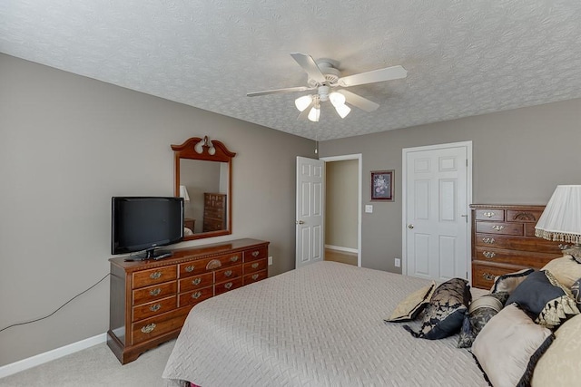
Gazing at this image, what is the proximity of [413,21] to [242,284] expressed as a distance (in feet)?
9.43

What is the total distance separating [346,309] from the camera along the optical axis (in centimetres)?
172

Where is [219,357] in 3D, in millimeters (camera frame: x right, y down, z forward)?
(-369, 850, 1407)

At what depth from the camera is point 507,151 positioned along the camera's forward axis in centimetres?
330

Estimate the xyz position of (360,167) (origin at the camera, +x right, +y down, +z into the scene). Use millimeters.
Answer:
(1185, -444, 4582)

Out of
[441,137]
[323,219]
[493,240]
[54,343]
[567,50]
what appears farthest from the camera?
[323,219]

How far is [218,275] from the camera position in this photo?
9.47 ft

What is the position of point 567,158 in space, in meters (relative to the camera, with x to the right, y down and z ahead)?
(3.01, -0.38, 2.95)

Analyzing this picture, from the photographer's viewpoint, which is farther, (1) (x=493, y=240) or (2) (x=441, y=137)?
(2) (x=441, y=137)

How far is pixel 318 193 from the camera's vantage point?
491cm

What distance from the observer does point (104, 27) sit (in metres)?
1.69

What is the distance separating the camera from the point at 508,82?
8.00 ft

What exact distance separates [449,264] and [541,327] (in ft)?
10.0

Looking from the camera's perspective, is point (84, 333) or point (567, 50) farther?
point (84, 333)

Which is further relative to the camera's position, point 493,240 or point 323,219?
point 323,219

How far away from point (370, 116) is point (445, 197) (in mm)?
1540

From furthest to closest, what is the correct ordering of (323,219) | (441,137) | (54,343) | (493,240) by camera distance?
(323,219), (441,137), (493,240), (54,343)

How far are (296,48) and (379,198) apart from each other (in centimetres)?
304

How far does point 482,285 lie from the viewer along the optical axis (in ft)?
10.0

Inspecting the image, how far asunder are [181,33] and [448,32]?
5.52 ft

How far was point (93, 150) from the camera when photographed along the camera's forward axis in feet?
8.15

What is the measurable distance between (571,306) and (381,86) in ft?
7.01

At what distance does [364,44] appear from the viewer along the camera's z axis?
1.84 m
